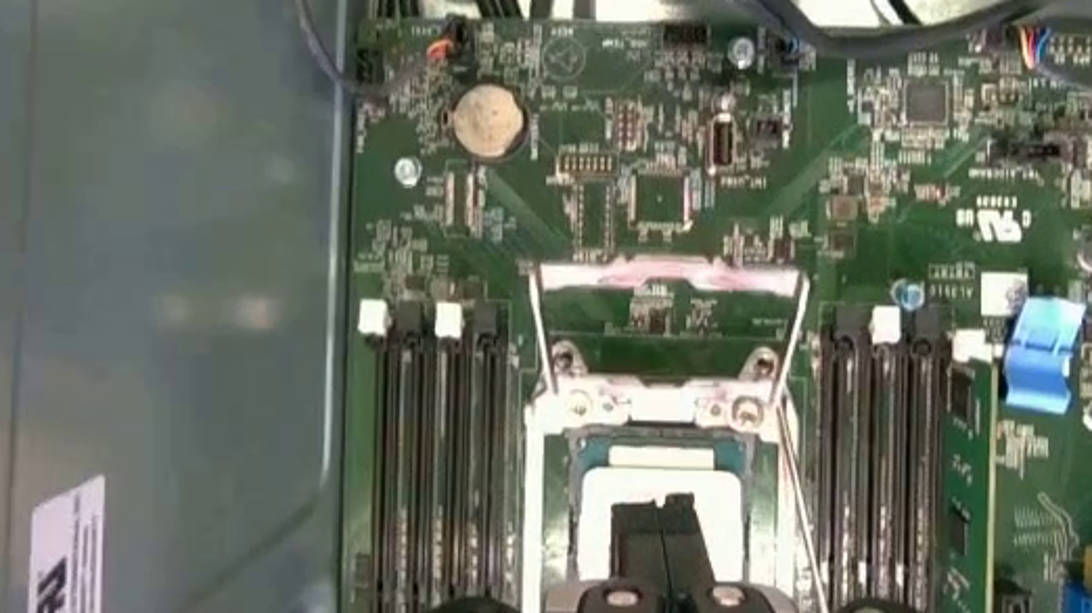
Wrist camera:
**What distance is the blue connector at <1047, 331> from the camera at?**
About 223 mm.

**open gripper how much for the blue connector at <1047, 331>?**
About 17 mm.

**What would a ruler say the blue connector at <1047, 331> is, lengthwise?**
About 31 mm.

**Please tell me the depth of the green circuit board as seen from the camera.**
About 236 mm.

